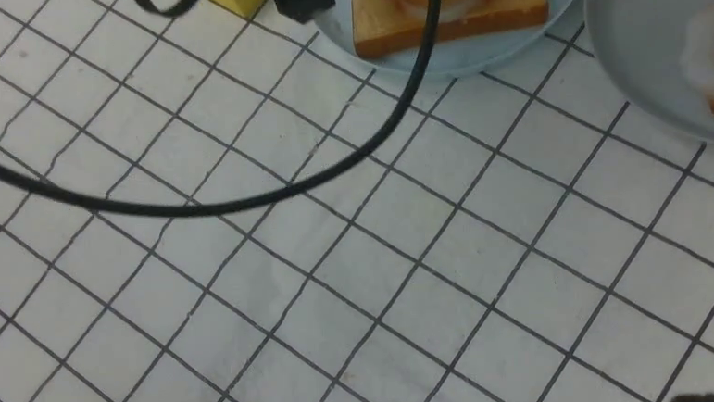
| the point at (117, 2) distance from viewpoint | 59.9 centimetres |
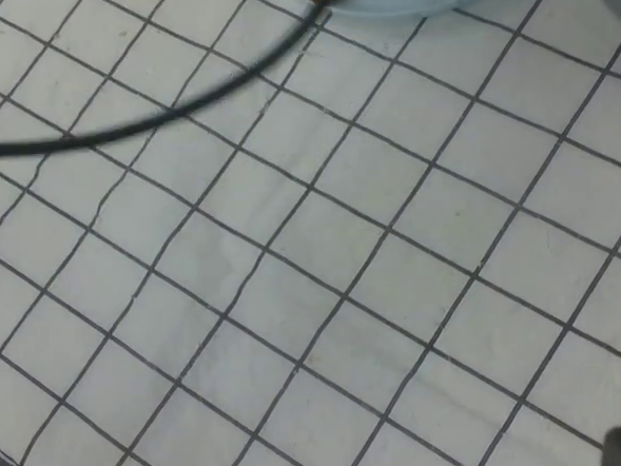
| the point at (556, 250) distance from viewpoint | 44.0 centimetres |
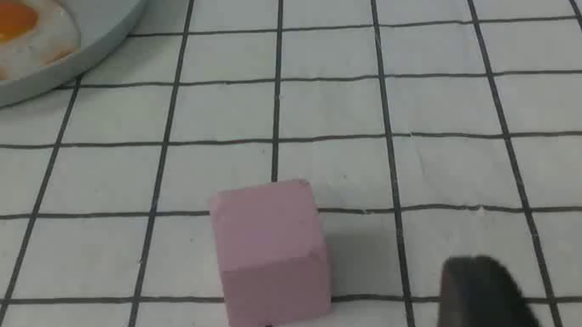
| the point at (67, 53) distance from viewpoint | 36.5 centimetres |
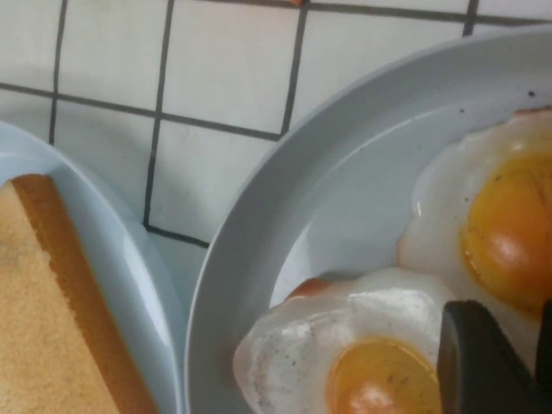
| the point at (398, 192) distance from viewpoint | 14.2 centimetres |
